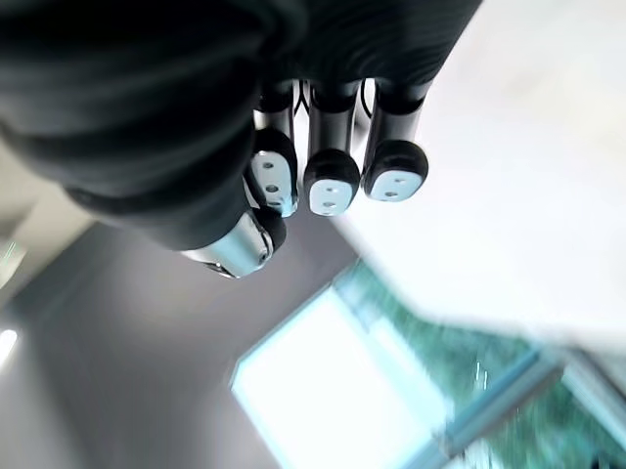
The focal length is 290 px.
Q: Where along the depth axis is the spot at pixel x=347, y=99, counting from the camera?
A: 0.110 metres
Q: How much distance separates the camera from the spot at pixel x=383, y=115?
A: 0.106 metres
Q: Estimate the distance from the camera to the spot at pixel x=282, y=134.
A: 0.117 metres
